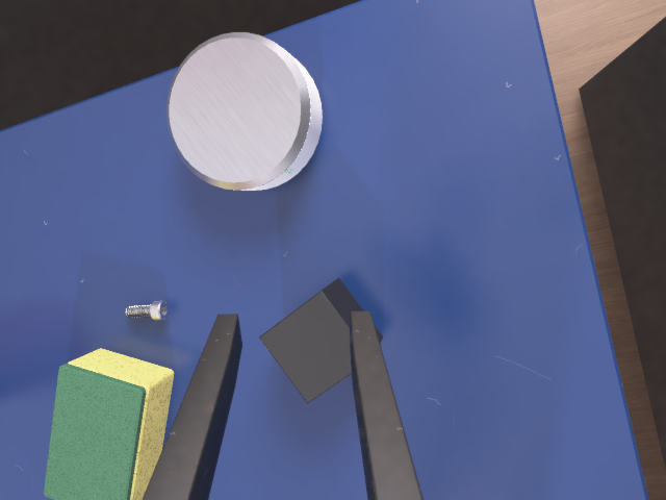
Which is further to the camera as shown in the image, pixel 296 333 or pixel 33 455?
pixel 33 455

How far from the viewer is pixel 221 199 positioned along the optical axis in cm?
32.8

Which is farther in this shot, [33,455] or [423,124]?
[33,455]

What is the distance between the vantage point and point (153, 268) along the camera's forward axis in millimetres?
344

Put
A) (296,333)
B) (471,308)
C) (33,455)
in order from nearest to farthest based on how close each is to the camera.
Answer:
1. (296,333)
2. (471,308)
3. (33,455)

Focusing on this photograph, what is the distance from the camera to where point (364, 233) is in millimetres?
310

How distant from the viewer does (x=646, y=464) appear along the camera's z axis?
1.01 metres

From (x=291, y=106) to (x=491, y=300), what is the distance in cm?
15.5

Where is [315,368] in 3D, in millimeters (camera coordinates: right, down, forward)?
(-9, 63, 278)

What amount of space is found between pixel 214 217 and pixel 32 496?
0.26 metres

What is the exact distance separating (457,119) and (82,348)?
29.1 cm

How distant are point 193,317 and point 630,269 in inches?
33.18

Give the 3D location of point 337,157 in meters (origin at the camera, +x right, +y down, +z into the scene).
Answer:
(0.003, -0.055, 0.309)

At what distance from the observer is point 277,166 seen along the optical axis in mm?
282

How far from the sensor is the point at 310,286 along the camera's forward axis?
1.053 feet

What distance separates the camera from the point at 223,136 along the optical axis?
28.6cm

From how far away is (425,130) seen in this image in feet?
0.97
